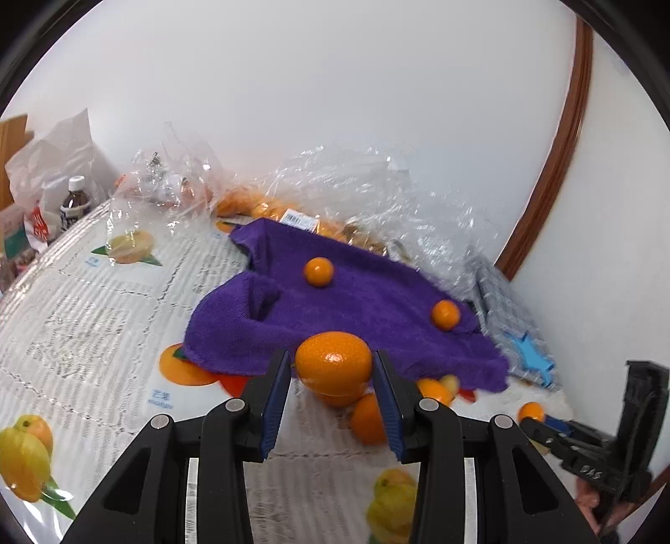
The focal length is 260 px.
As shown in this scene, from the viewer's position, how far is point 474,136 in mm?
468

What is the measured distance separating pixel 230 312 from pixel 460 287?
390 mm

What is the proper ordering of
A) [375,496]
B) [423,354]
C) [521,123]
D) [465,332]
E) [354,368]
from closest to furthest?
[354,368], [375,496], [423,354], [465,332], [521,123]

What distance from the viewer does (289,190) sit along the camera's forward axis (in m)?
0.413

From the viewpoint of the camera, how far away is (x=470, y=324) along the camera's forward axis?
13.72 inches

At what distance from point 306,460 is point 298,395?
0.053m

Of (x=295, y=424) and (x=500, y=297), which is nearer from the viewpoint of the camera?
(x=295, y=424)

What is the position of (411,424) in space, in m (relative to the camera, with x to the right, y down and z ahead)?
(0.025, 0.042, 0.070)

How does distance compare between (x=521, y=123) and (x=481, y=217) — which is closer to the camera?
(x=481, y=217)

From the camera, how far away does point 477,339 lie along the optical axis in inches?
13.02

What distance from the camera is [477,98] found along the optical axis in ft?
1.341

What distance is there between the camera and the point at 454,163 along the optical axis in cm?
50.5

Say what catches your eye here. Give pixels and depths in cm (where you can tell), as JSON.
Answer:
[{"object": "purple towel", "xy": [335, 309], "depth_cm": 28.4}, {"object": "bottle", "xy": [75, 205]}, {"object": "fruit-print lace cover", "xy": [92, 293]}]

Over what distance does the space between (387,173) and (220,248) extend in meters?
0.366

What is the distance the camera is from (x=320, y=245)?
0.359m

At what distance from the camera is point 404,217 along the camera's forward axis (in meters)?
0.449

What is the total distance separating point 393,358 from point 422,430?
0.449 ft

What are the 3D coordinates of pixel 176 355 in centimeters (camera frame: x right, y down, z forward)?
(-11.0, 4.7, 15.7)
